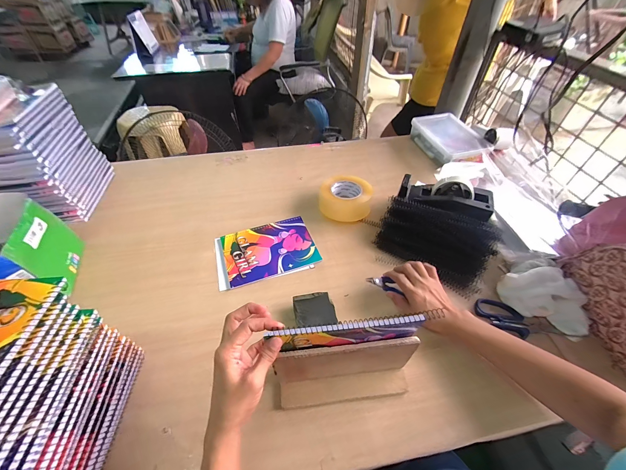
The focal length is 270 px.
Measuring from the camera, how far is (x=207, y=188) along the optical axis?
30.76 inches

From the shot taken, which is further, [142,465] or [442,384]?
[442,384]

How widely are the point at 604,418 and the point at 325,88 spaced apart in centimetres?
248.6

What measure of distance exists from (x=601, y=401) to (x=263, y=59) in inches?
99.64

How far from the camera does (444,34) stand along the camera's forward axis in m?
1.192

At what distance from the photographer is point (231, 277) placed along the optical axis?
0.548m

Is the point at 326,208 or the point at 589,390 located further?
the point at 326,208

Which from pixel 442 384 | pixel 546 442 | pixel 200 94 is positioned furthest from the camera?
pixel 200 94

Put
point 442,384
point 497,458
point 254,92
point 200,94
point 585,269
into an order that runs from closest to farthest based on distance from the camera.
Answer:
point 442,384 < point 585,269 < point 497,458 < point 200,94 < point 254,92

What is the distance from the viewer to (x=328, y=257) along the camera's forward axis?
0.586 metres

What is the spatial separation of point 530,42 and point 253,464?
3.511 feet

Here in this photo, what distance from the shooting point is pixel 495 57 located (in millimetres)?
856

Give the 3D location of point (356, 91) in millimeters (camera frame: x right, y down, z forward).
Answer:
(338, -1106, 2058)

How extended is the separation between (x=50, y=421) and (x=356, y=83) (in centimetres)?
232.0

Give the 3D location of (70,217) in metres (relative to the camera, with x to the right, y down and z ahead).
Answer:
(-0.609, -0.044, 0.667)

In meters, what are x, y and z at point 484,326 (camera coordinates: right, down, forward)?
(0.276, 0.148, 0.428)

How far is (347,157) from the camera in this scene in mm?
877

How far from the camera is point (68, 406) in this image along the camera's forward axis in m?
0.302

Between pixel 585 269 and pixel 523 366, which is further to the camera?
pixel 585 269

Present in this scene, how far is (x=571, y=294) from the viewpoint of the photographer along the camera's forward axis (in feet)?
1.589

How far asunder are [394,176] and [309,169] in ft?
0.863

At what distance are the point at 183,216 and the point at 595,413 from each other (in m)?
0.826

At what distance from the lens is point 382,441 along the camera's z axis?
1.221ft
